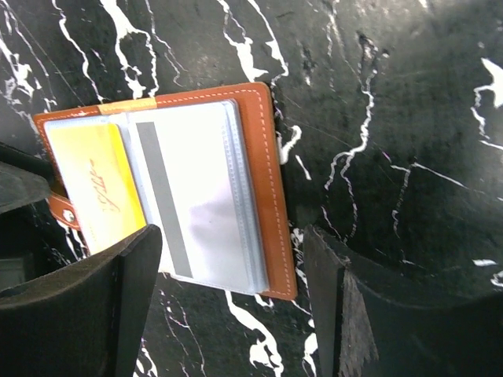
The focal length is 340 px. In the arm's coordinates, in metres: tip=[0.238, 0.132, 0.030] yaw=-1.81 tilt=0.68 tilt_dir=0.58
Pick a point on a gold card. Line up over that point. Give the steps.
Gold card: pixel (86, 145)
Spot straight below the gripper: (238, 225)
Gap right in the image ≈ -0.093 m
Gap up in the image ≈ 0.025 m
Image right, in the arm's axes = (cos(yaw), sin(yaw)) = (cos(-1.81), sin(-1.81)) = (-0.237, -0.972)
Image up, in the arm's axes = (-sin(yaw), cos(yaw)) = (0.972, -0.237)
Move = gap right × image right + gap up × image up = -0.093 × (-0.237, -0.972) + 0.025 × (0.972, -0.237) = (0.046, 0.084) m
Target = tip + move = (0.238, 0.132) + (0.046, 0.084) = (0.284, 0.216) m
Length of the move = √(0.046² + 0.084²) = 0.096 m
Lined up to begin with (within 0.02 m)? 0.096 ≥ 0.02, so no
